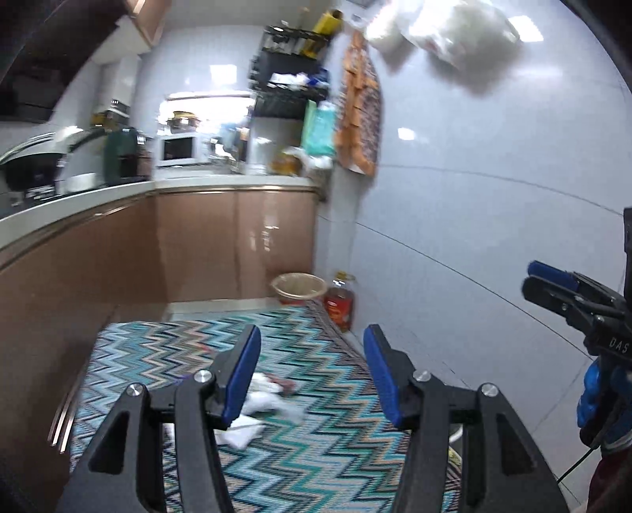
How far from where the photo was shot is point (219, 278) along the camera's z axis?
4.371 feet

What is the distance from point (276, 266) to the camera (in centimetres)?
141.9

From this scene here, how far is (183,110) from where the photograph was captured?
4.544 ft

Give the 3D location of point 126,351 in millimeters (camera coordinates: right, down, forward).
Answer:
(-410, 189, 392)

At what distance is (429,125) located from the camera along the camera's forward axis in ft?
2.196

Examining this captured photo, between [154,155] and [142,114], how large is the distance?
38.2cm

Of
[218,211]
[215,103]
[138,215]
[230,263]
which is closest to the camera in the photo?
[138,215]

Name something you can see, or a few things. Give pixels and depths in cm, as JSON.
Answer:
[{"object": "brown cabinets", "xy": [233, 245], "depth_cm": 129.3}, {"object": "zigzag rug", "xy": [316, 446], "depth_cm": 28.9}, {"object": "grey tiled wall", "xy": [474, 236], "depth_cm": 57.2}, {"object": "beige waste basket", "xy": [298, 287], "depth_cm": 134.9}]

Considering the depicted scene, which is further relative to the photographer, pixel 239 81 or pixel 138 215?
pixel 239 81

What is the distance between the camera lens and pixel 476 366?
0.553 metres

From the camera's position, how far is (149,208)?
96.4 centimetres

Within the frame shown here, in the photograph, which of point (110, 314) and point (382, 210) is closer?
point (110, 314)

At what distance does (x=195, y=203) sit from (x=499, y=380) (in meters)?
1.471

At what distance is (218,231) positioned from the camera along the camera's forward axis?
1238 millimetres

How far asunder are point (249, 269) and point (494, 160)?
4.194 feet

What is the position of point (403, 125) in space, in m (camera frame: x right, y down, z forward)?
(0.359, -0.553, 0.792)

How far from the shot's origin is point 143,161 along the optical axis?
3.796 ft

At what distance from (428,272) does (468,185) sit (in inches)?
12.89
